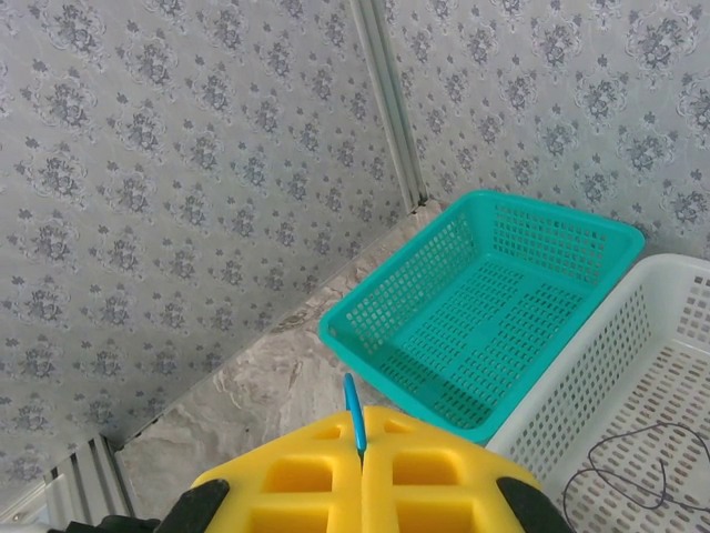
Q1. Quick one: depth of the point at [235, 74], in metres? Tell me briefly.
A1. The estimated depth of the point at [235, 74] from the camera is 0.625 metres.

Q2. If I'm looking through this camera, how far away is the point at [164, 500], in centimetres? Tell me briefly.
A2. Relative to the camera, the point at [164, 500] sits at a depth of 55.8 centimetres.

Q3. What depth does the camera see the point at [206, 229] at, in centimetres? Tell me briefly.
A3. Relative to the camera, the point at [206, 229] sits at a depth of 67.9 centimetres.

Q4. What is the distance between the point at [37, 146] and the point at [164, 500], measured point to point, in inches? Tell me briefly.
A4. Going straight from the point at [37, 146] to the point at [164, 500] covers 18.4 inches.

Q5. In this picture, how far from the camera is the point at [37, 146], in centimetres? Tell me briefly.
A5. The depth of the point at [37, 146] is 50.8 centimetres.

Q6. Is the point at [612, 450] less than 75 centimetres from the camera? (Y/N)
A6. Y

